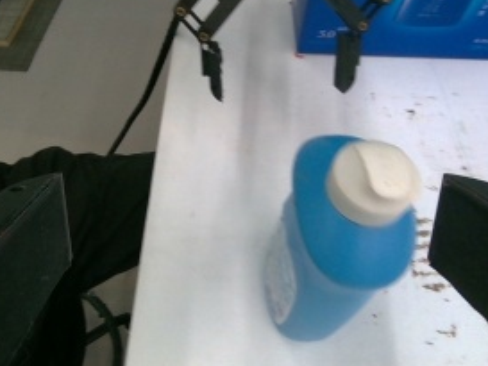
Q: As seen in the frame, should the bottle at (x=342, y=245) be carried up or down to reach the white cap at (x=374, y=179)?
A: Up
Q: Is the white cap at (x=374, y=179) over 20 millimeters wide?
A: Yes
